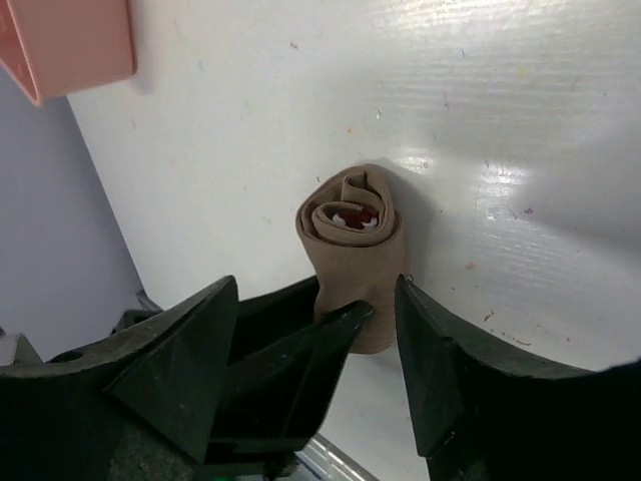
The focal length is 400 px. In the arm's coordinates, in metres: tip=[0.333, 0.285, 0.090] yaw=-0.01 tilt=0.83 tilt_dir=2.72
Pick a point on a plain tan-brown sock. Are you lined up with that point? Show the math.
Plain tan-brown sock: at (359, 265)
Going straight down, the gripper lands at: (430, 215)
Gap right in the picture ≈ -0.012 m
Gap up in the picture ≈ -0.016 m
Picture right, in the arm's axes = (cos(yaw), sin(yaw)) = (cos(-0.01), sin(-0.01)) = (1.000, -0.010)
Picture up, in the arm's axes = (-sin(yaw), cos(yaw)) = (0.010, 1.000)
Move = gap right · picture right + gap up · picture up = -0.012 · (1.000, -0.010) + (-0.016) · (0.010, 1.000) = (-0.012, -0.016) m
Goal = tip + move = (0.333, 0.285) + (-0.012, -0.016) = (0.321, 0.269) m
Distance to move = √((-0.012)² + (-0.016)²) = 0.02000 m
Lined up (within 0.02 m)? 0.02000 ≥ 0.02, so no
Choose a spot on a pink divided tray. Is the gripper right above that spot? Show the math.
Pink divided tray: at (63, 47)
Going straight down, the gripper lands at: (430, 215)
Gap right in the picture ≈ -0.291 m
Gap up in the picture ≈ 0.058 m
Picture right, in the arm's axes = (cos(yaw), sin(yaw)) = (cos(-0.01), sin(-0.01)) = (1.000, -0.010)
Picture up, in the arm's axes = (-sin(yaw), cos(yaw)) = (0.010, 1.000)
Move = gap right · picture right + gap up · picture up = -0.291 · (1.000, -0.010) + 0.058 · (0.010, 1.000) = (-0.290, 0.061) m
Goal = tip + move = (0.333, 0.285) + (-0.290, 0.061) = (0.043, 0.346) m
Distance to move = √((-0.290)² + 0.061²) = 0.296 m
Lined up (within 0.02 m)? 0.296 ≥ 0.02, so no
